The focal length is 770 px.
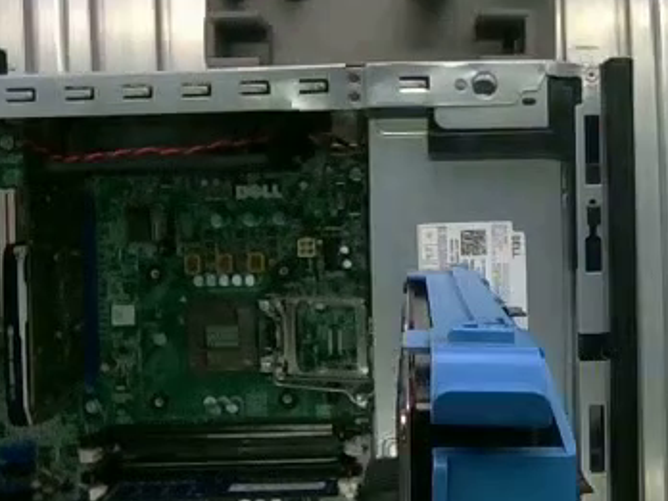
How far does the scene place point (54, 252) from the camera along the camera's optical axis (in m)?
0.430

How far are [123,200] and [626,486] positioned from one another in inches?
12.29

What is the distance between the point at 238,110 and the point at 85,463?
0.868 feet

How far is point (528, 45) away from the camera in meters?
0.433

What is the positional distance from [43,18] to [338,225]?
0.724 feet

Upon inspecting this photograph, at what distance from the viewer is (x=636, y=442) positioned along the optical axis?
293 millimetres

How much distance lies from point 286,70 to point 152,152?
2.49 inches

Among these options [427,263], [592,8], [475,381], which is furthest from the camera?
[592,8]

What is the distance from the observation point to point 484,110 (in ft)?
0.927

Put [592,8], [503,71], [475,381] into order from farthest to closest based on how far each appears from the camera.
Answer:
[592,8] > [503,71] > [475,381]

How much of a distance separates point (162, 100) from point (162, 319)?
19.6 centimetres

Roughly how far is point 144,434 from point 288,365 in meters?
0.093

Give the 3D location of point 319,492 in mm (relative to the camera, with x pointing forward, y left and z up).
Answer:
(447, 7, -138)

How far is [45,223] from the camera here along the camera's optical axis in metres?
0.422

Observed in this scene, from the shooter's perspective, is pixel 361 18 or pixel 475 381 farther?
pixel 361 18

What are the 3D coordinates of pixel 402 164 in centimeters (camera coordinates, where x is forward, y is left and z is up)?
(29.9, -2.7, 3.4)

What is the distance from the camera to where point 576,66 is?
0.281m

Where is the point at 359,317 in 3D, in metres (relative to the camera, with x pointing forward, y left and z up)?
(0.443, -0.016, -0.038)

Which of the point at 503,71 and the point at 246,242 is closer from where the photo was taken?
the point at 503,71

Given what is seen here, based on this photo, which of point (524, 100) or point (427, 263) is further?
point (427, 263)

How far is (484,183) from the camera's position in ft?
0.973

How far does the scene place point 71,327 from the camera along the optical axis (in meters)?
0.450

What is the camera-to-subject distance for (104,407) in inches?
18.34
